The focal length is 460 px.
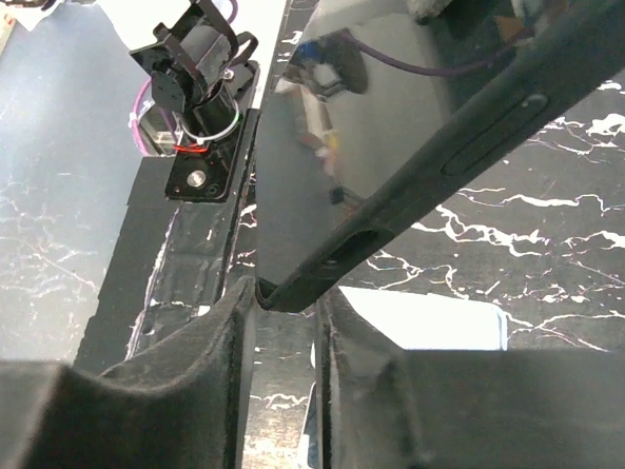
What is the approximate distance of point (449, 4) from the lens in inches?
2.57

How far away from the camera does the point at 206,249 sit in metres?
0.451

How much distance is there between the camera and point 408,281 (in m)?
0.401

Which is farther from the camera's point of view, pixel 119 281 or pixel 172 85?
pixel 119 281

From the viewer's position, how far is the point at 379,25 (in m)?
0.089

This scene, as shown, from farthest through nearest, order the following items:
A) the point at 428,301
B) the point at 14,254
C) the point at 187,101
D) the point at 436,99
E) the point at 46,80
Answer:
the point at 46,80
the point at 14,254
the point at 187,101
the point at 428,301
the point at 436,99

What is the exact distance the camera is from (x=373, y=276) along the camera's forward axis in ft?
1.341

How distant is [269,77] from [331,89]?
470 mm

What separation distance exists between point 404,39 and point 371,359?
0.055 meters

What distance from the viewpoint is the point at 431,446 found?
3.3 cm

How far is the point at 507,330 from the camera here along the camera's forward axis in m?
0.370

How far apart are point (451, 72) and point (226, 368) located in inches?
2.73

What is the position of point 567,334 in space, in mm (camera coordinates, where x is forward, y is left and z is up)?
(361, -201, -79)

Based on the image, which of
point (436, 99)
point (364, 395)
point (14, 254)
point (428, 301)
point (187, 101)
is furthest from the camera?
point (14, 254)

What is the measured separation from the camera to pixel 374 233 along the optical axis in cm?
8.8

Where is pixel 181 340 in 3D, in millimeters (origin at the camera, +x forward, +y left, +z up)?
(90, 26, -21)

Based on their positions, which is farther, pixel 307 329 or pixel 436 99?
pixel 307 329

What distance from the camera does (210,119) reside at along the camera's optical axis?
475 mm

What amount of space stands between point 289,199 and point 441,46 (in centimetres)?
6.3

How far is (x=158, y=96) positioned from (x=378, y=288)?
0.274 meters

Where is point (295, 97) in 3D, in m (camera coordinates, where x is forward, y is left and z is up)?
(0.133, 0.005, 0.040)

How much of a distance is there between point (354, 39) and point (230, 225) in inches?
14.68

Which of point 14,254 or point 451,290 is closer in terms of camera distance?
point 451,290
